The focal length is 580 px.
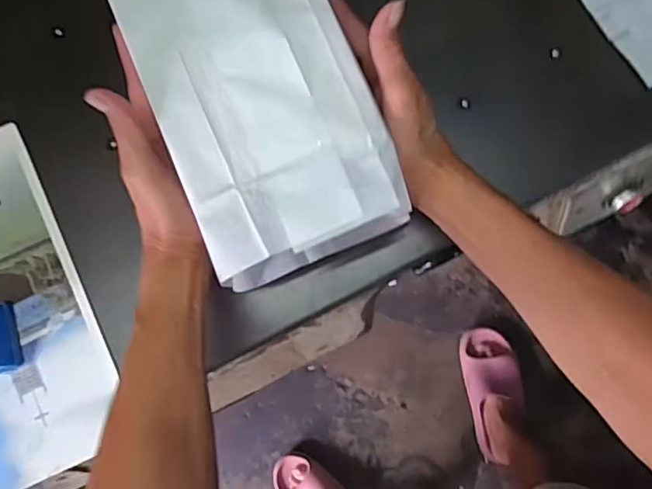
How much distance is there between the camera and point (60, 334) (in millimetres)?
506

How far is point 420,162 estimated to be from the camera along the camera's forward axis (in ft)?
1.323

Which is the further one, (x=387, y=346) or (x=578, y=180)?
(x=387, y=346)

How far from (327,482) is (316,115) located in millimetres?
1087

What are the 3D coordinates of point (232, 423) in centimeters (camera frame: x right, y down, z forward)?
(-22.2, 42.4, 135.5)

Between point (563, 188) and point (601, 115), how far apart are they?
68 millimetres

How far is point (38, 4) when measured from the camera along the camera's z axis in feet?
1.802

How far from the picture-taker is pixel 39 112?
1.757 ft

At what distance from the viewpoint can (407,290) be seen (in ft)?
4.541

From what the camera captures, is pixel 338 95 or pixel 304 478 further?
pixel 304 478

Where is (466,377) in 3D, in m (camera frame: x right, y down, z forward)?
(0.320, 0.306, 1.319)

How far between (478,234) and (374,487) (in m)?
1.097

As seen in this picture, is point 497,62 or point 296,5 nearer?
point 296,5

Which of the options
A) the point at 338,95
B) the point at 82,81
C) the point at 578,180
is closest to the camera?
the point at 338,95

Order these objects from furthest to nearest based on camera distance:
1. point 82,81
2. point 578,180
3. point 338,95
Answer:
point 82,81, point 578,180, point 338,95

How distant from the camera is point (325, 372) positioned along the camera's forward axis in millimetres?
1364

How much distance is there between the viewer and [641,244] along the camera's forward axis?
1352 millimetres

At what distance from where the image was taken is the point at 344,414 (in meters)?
1.358

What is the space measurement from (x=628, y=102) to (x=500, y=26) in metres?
0.125

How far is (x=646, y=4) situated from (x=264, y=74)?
1.090ft

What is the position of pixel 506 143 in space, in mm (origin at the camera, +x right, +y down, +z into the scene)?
(152, -84, 493)

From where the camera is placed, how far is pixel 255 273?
0.493 meters

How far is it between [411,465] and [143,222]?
1120 millimetres
